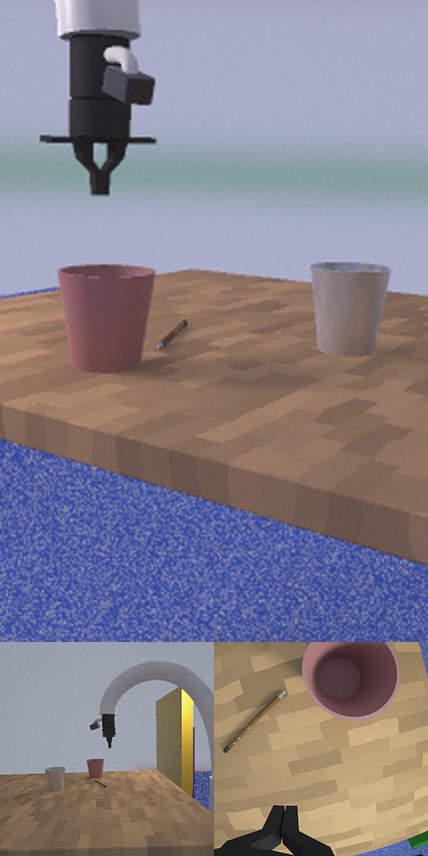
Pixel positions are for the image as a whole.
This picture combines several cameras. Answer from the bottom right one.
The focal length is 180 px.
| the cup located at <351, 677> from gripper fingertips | 17.9 centimetres |
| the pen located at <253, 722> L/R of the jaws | left |
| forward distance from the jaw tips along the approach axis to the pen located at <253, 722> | 13.7 centimetres |
